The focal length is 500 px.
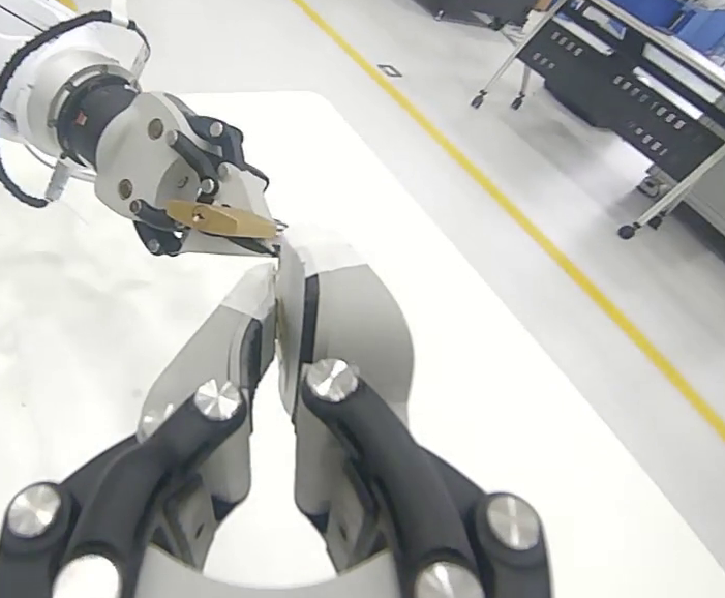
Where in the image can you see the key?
(287, 314)

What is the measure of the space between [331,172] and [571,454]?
16.75 inches

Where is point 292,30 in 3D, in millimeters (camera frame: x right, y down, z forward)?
(-363, -1526, 2663)

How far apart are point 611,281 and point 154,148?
7.720 feet

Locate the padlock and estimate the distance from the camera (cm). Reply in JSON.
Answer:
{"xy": [228, 218], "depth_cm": 23.5}

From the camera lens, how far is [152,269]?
450mm

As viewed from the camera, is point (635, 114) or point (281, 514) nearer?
point (281, 514)

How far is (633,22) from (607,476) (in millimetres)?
2466

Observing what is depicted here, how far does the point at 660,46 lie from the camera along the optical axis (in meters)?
2.31

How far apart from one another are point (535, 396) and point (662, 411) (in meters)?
1.55

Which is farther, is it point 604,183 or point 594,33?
point 604,183

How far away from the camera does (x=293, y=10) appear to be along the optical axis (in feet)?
9.41

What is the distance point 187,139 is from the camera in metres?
0.25

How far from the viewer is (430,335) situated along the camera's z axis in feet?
1.86

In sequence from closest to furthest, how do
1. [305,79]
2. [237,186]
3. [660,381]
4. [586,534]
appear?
[237,186]
[586,534]
[660,381]
[305,79]

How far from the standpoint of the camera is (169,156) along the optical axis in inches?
9.71

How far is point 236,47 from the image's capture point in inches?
89.51

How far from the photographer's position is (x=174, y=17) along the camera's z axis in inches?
86.95

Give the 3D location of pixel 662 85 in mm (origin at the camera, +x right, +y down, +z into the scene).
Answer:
(1399, -1004, 2515)
